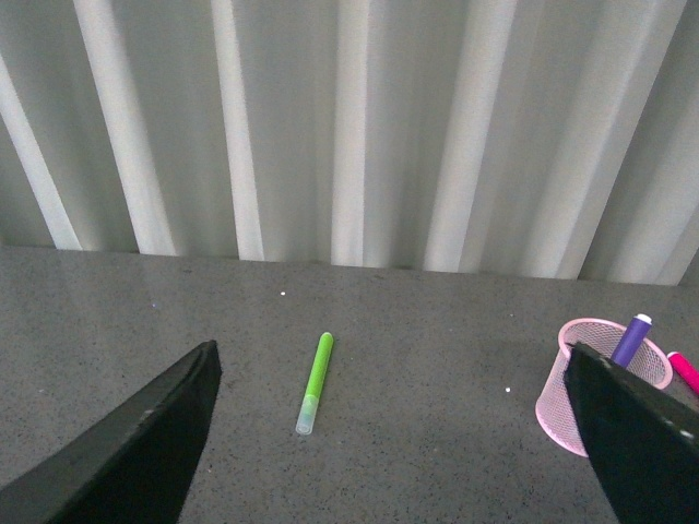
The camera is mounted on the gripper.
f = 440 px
How far ahead, along the approach direction, is the purple pen from the gripper fingers?
(1) 440mm
(2) 60mm
(3) 117mm
(4) 227mm
Answer: (4)
Do I correct left or right to get aligned with the purple pen?
(1) right
(2) left
Answer: (1)
